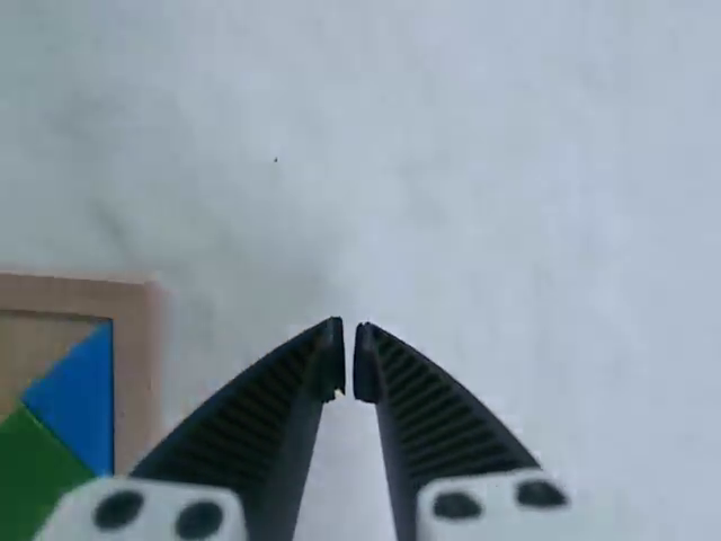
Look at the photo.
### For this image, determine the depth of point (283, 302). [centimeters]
14.5 centimeters

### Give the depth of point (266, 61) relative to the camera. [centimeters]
13.6 centimeters

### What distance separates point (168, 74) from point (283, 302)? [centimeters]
6.9 centimeters

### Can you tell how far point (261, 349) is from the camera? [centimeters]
14.6 centimeters

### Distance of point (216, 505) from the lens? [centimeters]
7.5 centimeters

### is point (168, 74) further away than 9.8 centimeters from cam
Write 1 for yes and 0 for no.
1

